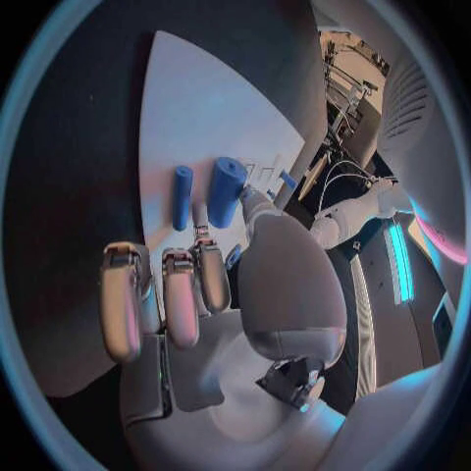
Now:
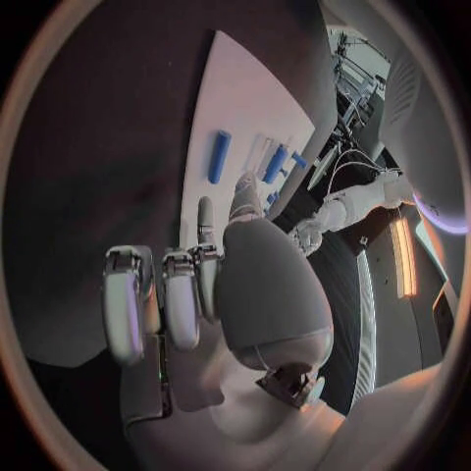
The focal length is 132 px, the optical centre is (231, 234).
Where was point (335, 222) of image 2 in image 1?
[328, 241]
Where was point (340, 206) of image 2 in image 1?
[333, 223]
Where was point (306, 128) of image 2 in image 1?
[295, 142]
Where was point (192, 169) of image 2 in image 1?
[150, 216]
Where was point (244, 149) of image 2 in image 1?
hidden
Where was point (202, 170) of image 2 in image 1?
[164, 214]
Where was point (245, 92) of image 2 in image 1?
[211, 109]
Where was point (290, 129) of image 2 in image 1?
[277, 146]
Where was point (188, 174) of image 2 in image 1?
[146, 222]
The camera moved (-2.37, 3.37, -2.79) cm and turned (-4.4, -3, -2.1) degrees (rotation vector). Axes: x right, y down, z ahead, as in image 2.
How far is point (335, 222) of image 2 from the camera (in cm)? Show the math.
In image 1: (328, 241)
Lens distortion: too large to triangulate
Depth ≈ 38.1 cm
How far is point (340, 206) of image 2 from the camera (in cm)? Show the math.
In image 1: (333, 223)
Lens distortion: too large to triangulate
Depth ≈ 37.2 cm
